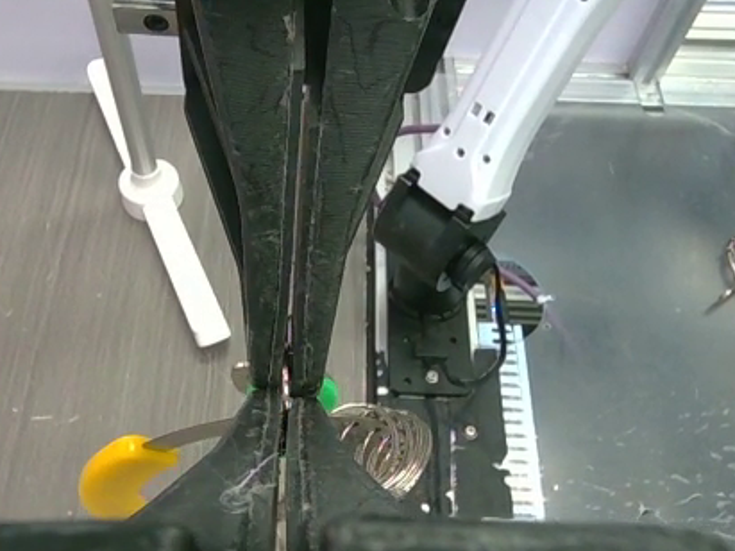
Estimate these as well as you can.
I need the depth offset of the surface at x=4, y=13 relative to the surface at x=240, y=401, please. Use cm. Tell me briefly.
Answer:
15.7 cm, approximately.
How far is the surface at x=694, y=206 to the surface at x=240, y=401? Use cm. Tell me briefly.
Answer:
roughly 47.9 cm
Looking at this photo, would you say the surface at x=174, y=423 is nearer to the camera than the surface at x=694, y=206? Reply YES or NO.
Answer:
YES
From this vantage point, how far off is the surface at x=312, y=201? Use cm. Tell me briefly.
Answer:
Maybe 12.6 cm.
If you measured from the camera, how much farther would the surface at x=692, y=410 be than the surface at x=505, y=138? Use cm. Tell me briefly.
Answer:
About 12.5 cm.
How distant is the surface at x=505, y=138 from the surface at x=174, y=423? Use cm. Tell me briefly.
Answer:
Around 32.9 cm.
The surface at x=312, y=201 is how far from the surface at x=692, y=410? Use cm. Tell me briefly.
Answer:
56.1 cm
